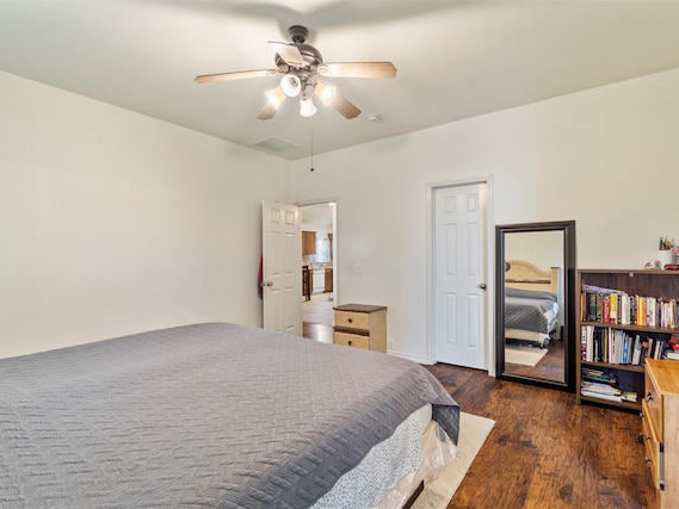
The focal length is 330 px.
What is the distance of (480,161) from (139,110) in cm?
335

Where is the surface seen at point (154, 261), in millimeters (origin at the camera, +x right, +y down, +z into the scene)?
(-1836, 71, 3326)

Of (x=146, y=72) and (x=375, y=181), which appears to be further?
(x=375, y=181)

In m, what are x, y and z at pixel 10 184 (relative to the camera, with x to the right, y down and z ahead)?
(-2.46, -0.53, 2.54)

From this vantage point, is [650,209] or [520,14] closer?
[520,14]

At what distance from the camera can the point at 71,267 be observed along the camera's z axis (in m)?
2.82

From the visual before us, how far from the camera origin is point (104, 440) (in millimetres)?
1003

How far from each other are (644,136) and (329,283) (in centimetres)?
904

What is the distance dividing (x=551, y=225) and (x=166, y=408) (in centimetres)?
315

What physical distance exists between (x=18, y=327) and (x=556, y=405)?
4.22 metres

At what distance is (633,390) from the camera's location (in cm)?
253

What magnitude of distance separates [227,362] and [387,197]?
9.18 ft

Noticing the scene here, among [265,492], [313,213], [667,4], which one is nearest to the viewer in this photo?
[265,492]

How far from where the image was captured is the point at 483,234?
328cm

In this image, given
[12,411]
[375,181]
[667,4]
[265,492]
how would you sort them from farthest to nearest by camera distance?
[375,181] → [667,4] → [12,411] → [265,492]

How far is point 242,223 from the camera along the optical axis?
4.13m

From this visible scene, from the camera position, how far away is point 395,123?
3443mm

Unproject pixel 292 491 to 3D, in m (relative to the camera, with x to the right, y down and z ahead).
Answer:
(-0.12, 0.64, 0.88)

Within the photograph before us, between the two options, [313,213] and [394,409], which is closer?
[394,409]

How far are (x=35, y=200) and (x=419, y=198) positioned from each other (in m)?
3.45

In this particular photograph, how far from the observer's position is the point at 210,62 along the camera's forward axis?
2.37 metres

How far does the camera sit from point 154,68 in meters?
2.46

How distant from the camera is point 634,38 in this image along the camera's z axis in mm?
2038
